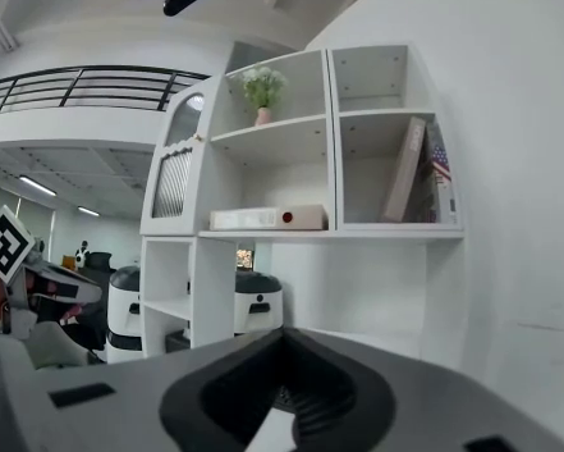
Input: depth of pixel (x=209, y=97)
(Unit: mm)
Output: approx. 628 millimetres
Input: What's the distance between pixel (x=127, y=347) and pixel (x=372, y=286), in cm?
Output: approx. 145.3 centimetres
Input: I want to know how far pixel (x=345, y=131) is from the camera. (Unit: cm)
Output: approx. 50.9 centimetres
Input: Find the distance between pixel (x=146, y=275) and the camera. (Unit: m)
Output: approx. 0.628 metres
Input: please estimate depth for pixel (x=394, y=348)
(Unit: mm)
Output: approx. 504 millimetres
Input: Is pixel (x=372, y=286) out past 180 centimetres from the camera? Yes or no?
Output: no
